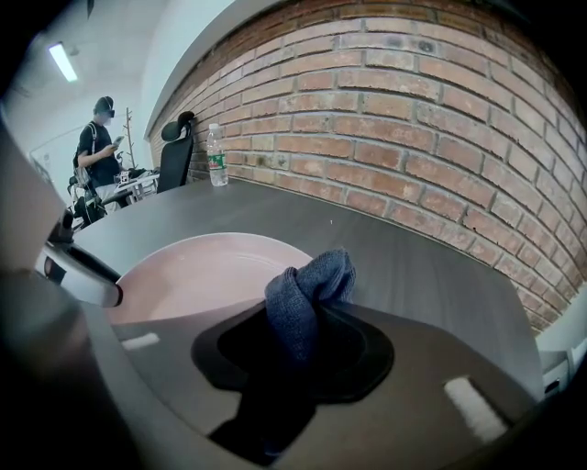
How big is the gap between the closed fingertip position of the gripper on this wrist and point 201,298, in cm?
9.9

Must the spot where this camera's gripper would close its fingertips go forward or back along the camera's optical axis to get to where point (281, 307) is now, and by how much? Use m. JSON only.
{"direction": "back", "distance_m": 0.033}

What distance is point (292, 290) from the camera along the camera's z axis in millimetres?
79

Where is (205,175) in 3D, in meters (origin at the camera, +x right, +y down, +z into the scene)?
(-0.544, -0.330, 0.751)

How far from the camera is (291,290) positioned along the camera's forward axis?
0.079 m

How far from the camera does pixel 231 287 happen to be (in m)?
0.142

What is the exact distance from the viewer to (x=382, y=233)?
0.882 ft

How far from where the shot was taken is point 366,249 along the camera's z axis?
22.4 cm

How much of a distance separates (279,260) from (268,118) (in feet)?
1.479

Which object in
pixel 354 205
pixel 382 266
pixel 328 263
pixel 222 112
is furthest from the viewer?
pixel 222 112

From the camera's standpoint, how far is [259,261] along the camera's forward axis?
167mm

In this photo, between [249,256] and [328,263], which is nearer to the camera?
[328,263]

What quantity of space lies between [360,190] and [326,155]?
0.422 feet

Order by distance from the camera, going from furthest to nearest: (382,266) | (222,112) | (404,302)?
(222,112), (382,266), (404,302)

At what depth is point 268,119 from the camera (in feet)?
1.242

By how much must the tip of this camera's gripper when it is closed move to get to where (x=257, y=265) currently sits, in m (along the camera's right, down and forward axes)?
(-0.037, -0.008, 0.057)

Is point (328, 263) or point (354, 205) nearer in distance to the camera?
point (328, 263)

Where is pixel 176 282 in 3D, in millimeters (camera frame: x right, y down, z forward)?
(-139, 64, 131)

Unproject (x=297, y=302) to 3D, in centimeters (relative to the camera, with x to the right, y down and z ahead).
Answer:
(0.2, 4.2, 7.4)

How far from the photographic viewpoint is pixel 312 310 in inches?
3.01

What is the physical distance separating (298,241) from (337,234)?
79 millimetres

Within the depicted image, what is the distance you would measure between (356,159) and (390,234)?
192 millimetres

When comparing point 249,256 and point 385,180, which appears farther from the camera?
point 385,180

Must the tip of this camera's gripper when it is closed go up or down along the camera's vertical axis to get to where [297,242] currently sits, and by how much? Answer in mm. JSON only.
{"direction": "up", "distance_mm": 30}

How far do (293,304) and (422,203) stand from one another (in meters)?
0.359

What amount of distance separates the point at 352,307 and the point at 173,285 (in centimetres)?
18.6

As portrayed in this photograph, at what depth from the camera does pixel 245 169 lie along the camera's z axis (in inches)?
20.83
